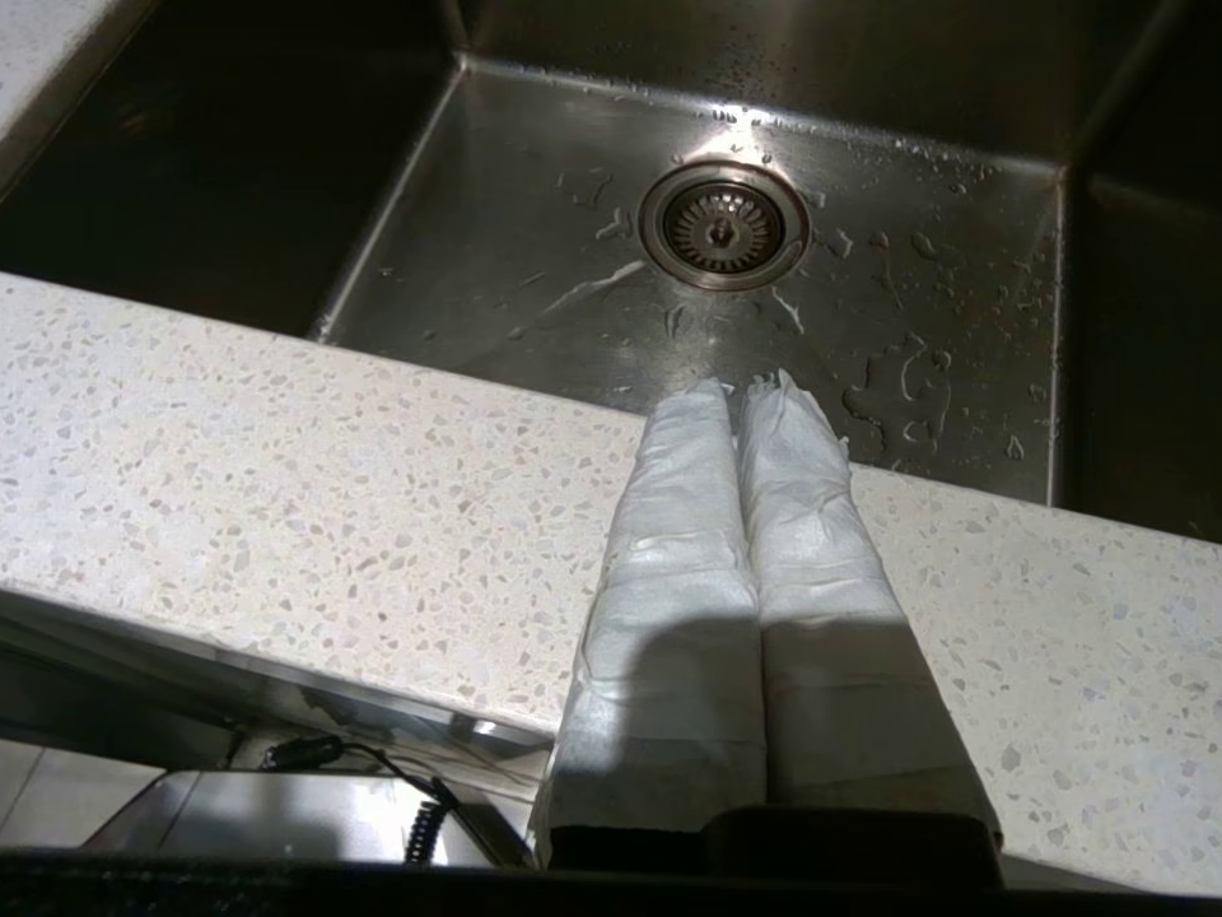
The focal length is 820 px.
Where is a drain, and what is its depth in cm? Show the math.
Position in the image: (723, 214)
Opposite edges: (640, 227), (805, 227)
Apparent span = 805 - 640 = 165 px
Actual span: about 11.9 cm
Depth = focal length * actual span / apparent span = 820 * 11.9 / 165 = 59.1 cm
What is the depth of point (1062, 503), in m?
0.493
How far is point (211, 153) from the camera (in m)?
0.423
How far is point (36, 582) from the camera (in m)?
0.233
